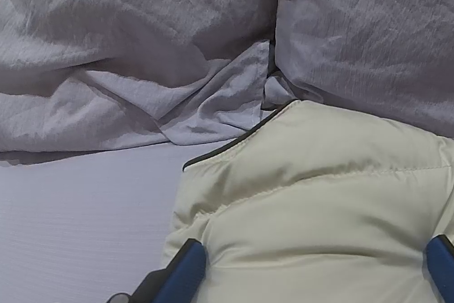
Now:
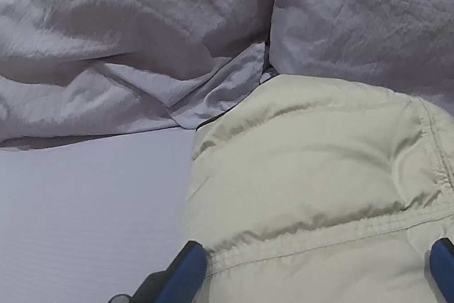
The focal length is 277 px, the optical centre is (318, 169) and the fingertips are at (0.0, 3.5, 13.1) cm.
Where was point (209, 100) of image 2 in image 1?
[203, 110]
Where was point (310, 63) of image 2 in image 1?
[324, 64]
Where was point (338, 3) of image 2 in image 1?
out of view
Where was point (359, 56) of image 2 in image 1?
[383, 56]
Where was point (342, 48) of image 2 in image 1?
[362, 46]
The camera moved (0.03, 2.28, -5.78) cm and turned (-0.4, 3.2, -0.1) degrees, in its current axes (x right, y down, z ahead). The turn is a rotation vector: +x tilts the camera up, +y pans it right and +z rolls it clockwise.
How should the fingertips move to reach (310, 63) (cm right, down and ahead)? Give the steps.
Same point in image 1: (324, 64)
Lens distortion: small
Corrected for the turn = (324, 64) rotated by (0.4, -3.2, 0.1) degrees = (309, 62)
Disparity in x = 309 - 310 = -1 px, too small to triangulate
Depth by eye: about 32.2 cm
Right of the camera: about -1.0 cm
Down from the camera: about -12.9 cm
Offset = (right, down, depth) - fingertips = (-1.0, -12.9, 32.2) - (0.0, 3.5, 13.1) = (-1.0, -16.4, 19.1) cm
Would the fingertips close on that exact spot? no
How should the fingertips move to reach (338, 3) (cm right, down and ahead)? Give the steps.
Same point in image 1: out of view, so can't triangulate
Depth by eye: about 27.6 cm
Right of the camera: about 2.3 cm
Down from the camera: about -18.9 cm
Offset = (right, down, depth) - fingertips = (2.3, -18.9, 27.6) - (0.0, 3.5, 13.1) = (2.3, -22.4, 14.5) cm
Would the fingertips close on that exact spot? no
